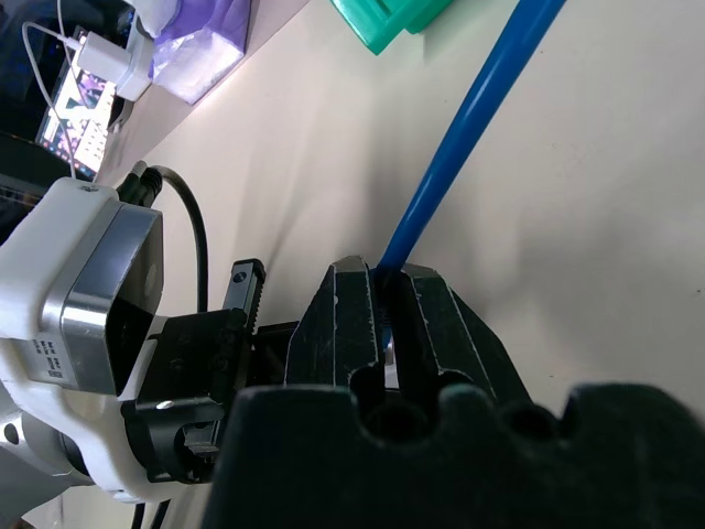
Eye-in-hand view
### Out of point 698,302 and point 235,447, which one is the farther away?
Point 698,302.

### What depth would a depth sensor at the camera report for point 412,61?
About 20.3 cm.

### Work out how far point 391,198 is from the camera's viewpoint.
About 19.1 cm.

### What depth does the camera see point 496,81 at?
About 7.5 cm.

